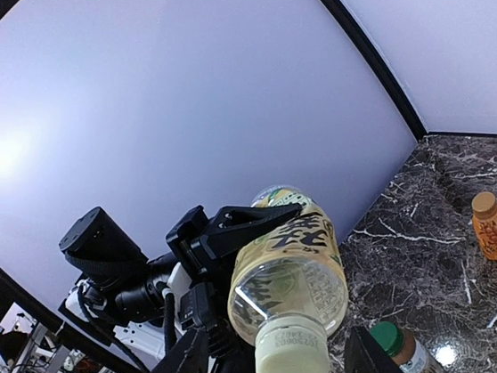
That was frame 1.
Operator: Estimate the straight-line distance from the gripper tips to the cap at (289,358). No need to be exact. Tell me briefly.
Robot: Straight-line range from the fingertips to the cap at (289,358): 15mm.
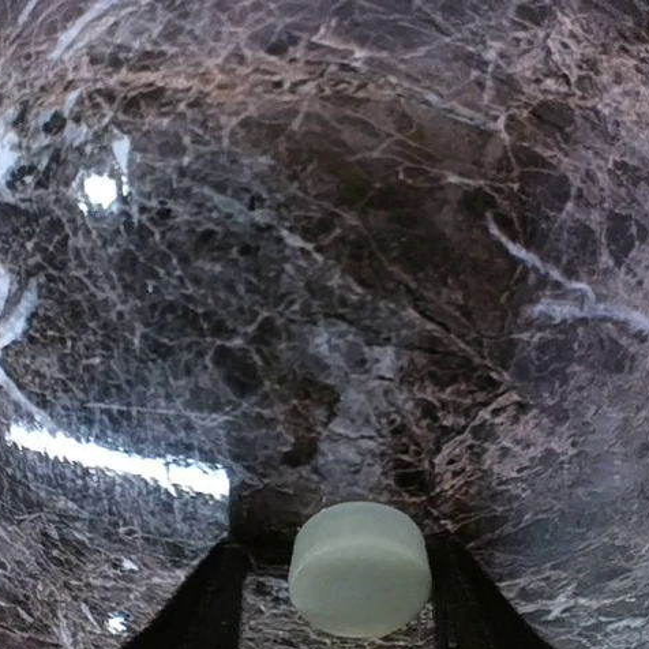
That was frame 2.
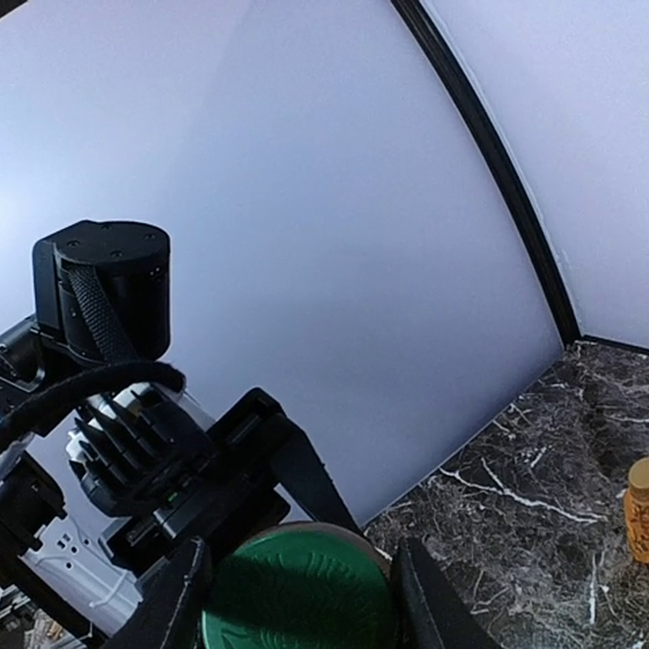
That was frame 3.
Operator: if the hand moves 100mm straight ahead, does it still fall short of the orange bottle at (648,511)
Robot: Yep.
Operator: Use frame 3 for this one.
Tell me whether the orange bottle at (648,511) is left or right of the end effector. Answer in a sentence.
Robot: Compared with the jaws, the orange bottle at (648,511) is off to the right.
